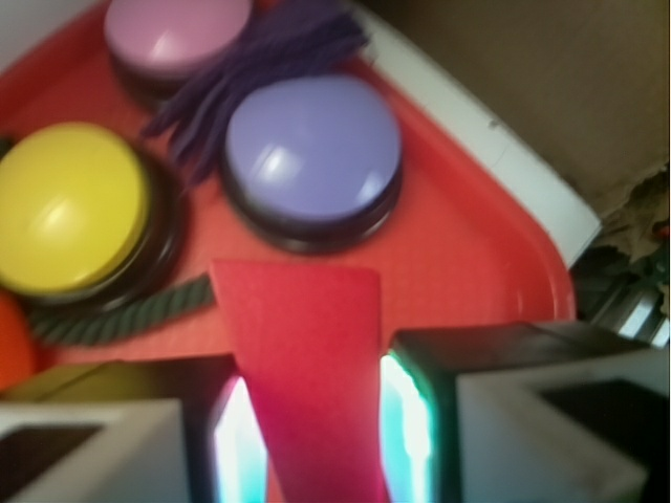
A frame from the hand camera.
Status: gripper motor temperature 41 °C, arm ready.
Question: What depth would a depth sensor at the camera report for the purple-blue button located at (312,157) (m)? Reply in plain English.
Answer: Along the camera's viewing axis, the purple-blue button located at (312,157) is 0.134 metres out.

Question: If I'm looking through this camera, how far away is the surface at (266,154) (m)? Reply in plain English.
Answer: In camera coordinates, the surface at (266,154) has a depth of 0.133 metres.

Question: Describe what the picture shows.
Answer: A gripper's jaws are around a flat red object above a red tray that holds pink, yellow and purple domed buttons, a dark green cord and a bundle of purple strips.

Question: Estimate, in the real 3D scene, the distance from the surface at (266,154) to the purple-blue button located at (312,157). In m, please. Reply in plain English.
Answer: Between the surface at (266,154) and the purple-blue button located at (312,157), the distance is 0.018 metres.

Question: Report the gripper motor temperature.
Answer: 41 °C

Question: Could you tell me how far apart the surface at (467,170) and the surface at (498,187) really are (m)? Reply in plain English.
Answer: The actual distance between the surface at (467,170) and the surface at (498,187) is close to 0.017 metres.

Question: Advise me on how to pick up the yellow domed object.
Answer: Grip it by the sides of its dark base, and avoid pressing down on the smooth dome.

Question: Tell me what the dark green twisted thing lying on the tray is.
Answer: It looks like a short piece of rope or thick cord.

